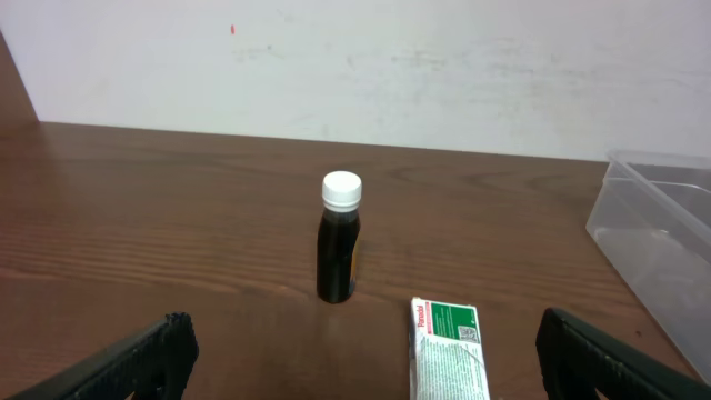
Question: hey, in this photo is the small dark bottle at 339,229 on the left or right side of the green-and-white box at 448,371?
(A) right
(B) left
Answer: B

Question: Does the small dark bottle at 339,229 measure over 60 mm across?
(A) Yes
(B) No
Answer: B

Question: Give the horizontal direction the container at 650,217 has to move in to be centred in the image.
(A) right
(B) left
Answer: B

Question: Is the white cap at 341,181 on the right-hand or left-hand side of the green-and-white box at 448,371 in this picture?
(A) right
(B) left
Answer: B

Question: Considering only width, is the white cap at 341,181 narrow enough to pass between fingers opened to 70 mm?
(A) No
(B) Yes
Answer: B

